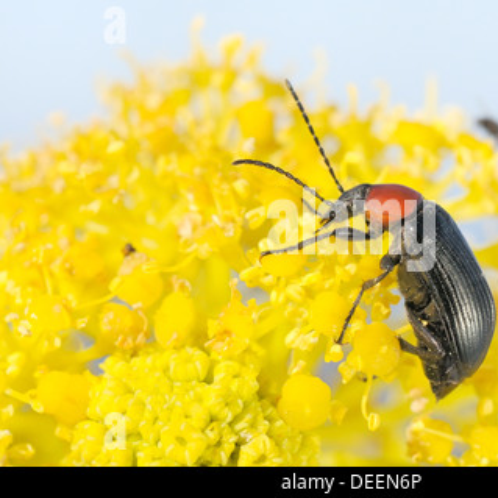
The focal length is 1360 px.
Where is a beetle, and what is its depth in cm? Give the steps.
Pixel: (420, 270)
Opposite edges: (286, 80), (483, 358)
Apparent span = sqrt((483 - 286)**2 + (358 - 80)**2) = 341 px
Actual span ~ 1.4 cm
Depth = focal length * actual span / apparent span = 1360 * 1.4 / 341 = 5.6 cm
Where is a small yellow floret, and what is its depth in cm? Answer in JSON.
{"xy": [175, 320], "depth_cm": 5.6}
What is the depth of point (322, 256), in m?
0.057
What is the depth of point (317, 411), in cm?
5.5
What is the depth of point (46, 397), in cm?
5.5
